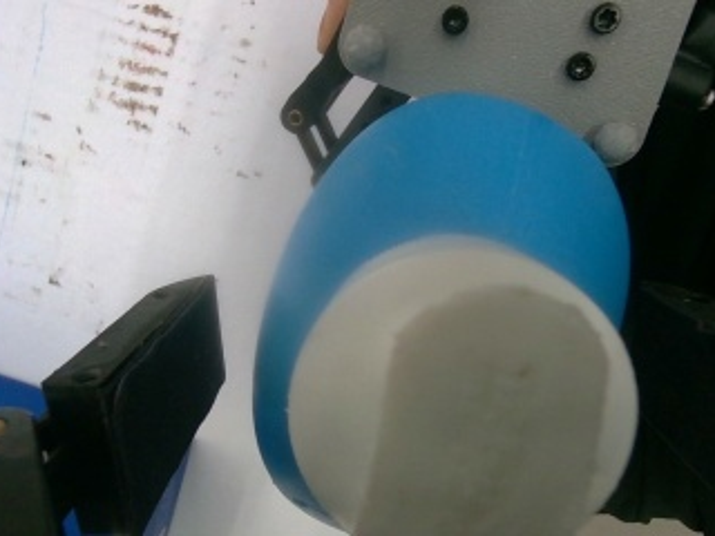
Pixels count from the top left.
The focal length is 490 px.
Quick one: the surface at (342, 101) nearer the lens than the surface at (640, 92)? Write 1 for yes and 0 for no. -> 0
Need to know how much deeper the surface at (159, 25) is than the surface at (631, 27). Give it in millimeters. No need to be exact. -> Approximately 184 mm.
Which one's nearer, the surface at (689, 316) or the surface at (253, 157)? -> The surface at (689, 316).
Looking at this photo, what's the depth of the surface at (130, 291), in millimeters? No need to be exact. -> Approximately 320 mm.
